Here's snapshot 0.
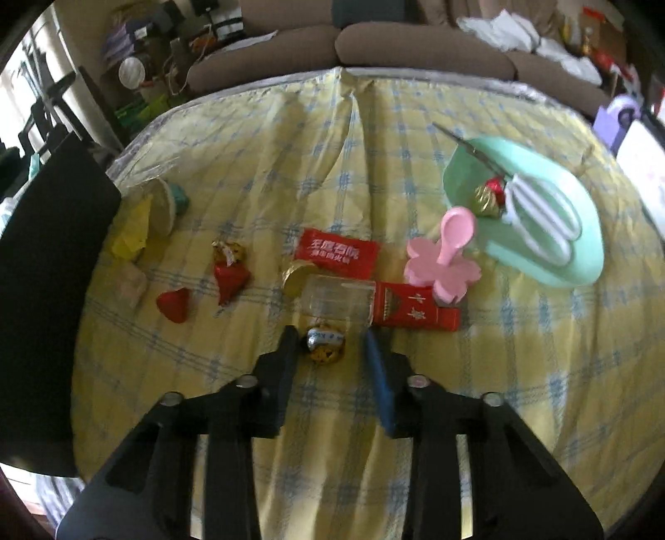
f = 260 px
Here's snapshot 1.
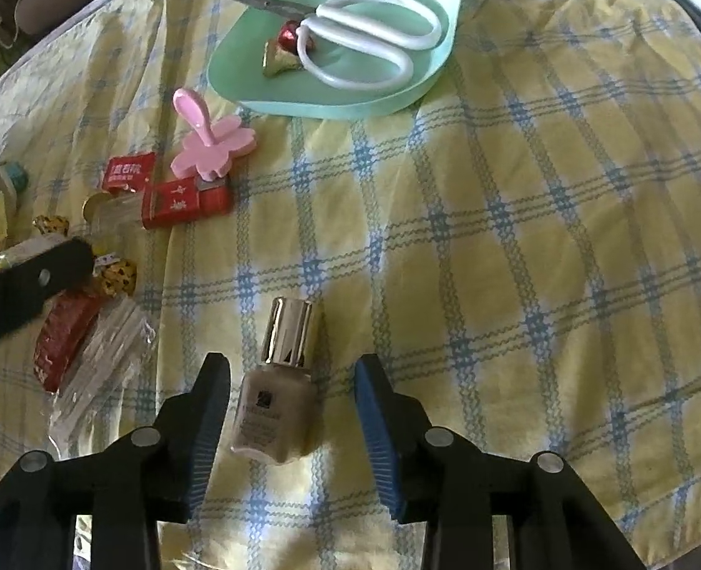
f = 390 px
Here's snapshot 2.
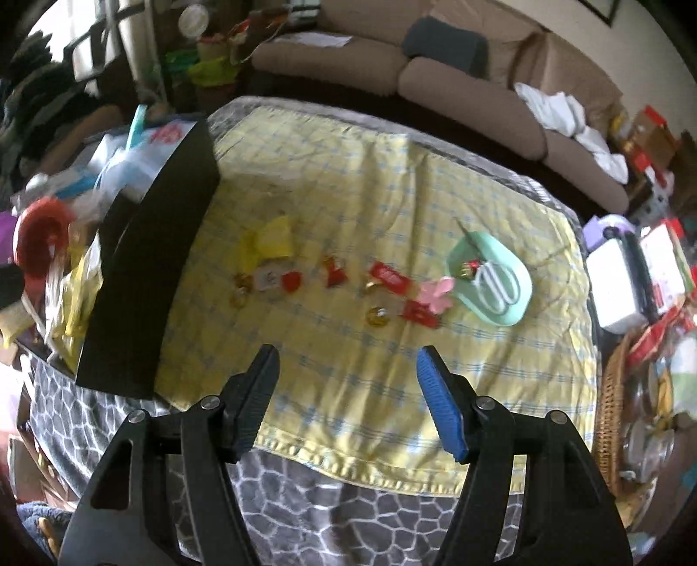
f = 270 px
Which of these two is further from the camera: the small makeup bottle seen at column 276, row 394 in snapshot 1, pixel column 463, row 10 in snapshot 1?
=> I'd go with pixel column 463, row 10 in snapshot 1.
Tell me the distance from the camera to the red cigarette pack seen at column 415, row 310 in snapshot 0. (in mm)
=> Around 120 mm.
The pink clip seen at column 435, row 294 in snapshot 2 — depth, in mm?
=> 308 mm from the camera.
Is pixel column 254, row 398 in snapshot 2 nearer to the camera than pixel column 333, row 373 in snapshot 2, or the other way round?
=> Pretty sure it's pixel column 254, row 398 in snapshot 2.
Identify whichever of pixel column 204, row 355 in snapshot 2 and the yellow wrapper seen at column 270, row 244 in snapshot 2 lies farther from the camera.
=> The yellow wrapper seen at column 270, row 244 in snapshot 2 is further.
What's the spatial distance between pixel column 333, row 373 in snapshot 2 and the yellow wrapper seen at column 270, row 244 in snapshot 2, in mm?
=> Around 159 mm, point to point.
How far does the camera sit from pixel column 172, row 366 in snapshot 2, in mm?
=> That's 237 mm.
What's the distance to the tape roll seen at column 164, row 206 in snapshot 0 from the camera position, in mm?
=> Roughly 174 mm.
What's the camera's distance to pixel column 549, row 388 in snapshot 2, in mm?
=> Close to 277 mm.
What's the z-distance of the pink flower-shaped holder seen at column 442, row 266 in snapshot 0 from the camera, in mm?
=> That's 128 mm.
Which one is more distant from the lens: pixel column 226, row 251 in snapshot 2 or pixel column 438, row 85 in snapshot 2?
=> It would be pixel column 438, row 85 in snapshot 2.
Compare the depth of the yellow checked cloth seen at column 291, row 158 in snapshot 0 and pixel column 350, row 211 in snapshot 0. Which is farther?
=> The yellow checked cloth seen at column 291, row 158 in snapshot 0 is further.
